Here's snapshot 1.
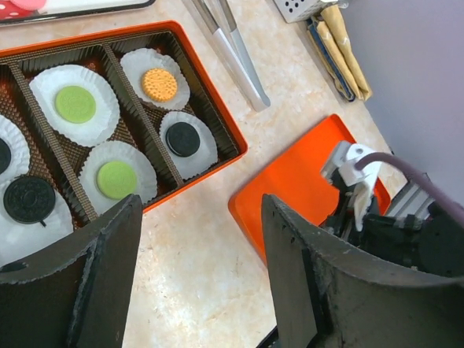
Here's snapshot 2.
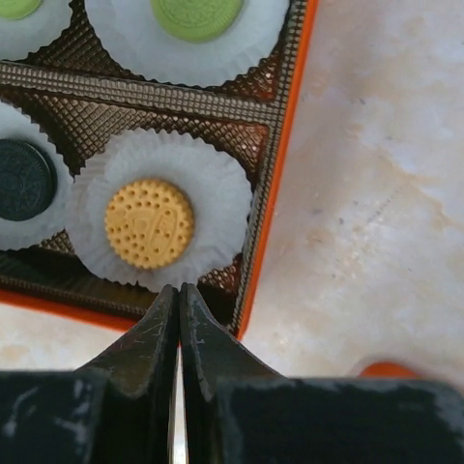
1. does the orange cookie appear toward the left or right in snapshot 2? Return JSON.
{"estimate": "left"}
